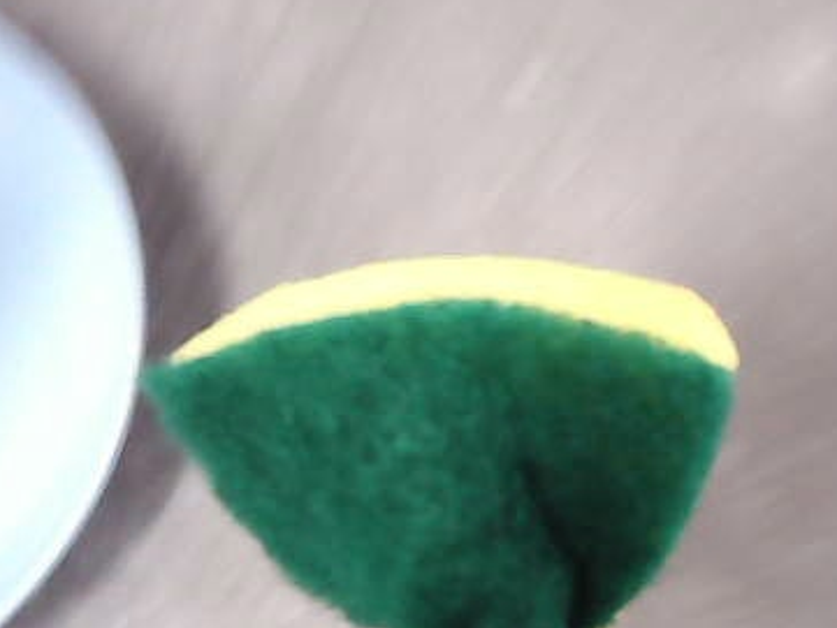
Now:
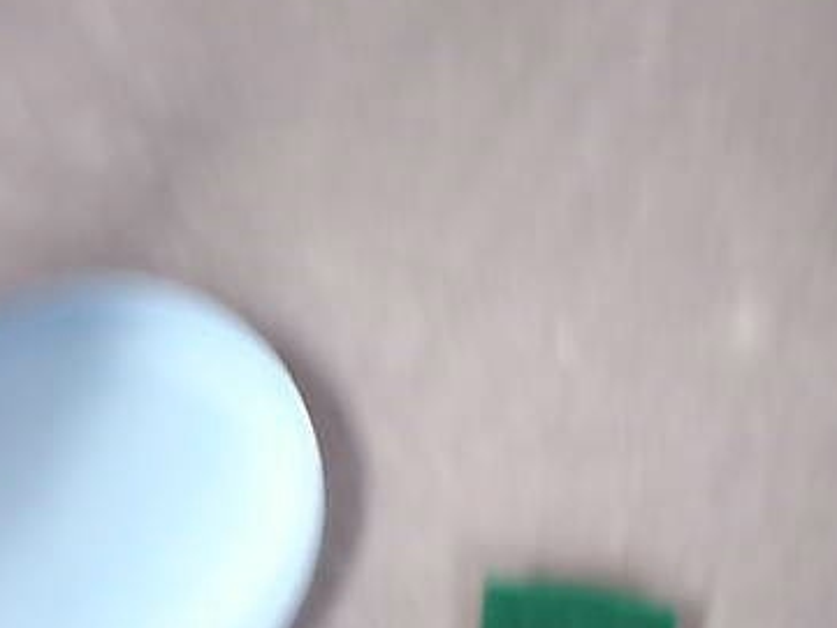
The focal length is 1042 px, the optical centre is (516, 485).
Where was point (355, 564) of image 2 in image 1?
hidden
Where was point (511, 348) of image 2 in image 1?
[453, 84]
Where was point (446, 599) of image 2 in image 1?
hidden
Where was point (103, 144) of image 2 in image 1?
out of view
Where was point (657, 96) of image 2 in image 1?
out of view
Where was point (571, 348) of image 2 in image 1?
[546, 87]
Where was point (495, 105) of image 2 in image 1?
out of view
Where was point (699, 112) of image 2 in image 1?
out of view
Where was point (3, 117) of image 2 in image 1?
out of view
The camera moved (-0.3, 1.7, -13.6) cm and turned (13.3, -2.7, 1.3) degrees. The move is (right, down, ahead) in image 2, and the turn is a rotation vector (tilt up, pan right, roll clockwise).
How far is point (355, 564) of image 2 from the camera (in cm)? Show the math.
In image 1: hidden, so can't triangulate
Depth ≈ 40.4 cm
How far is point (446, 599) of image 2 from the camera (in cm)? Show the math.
In image 1: hidden, so can't triangulate
Depth ≈ 39.5 cm
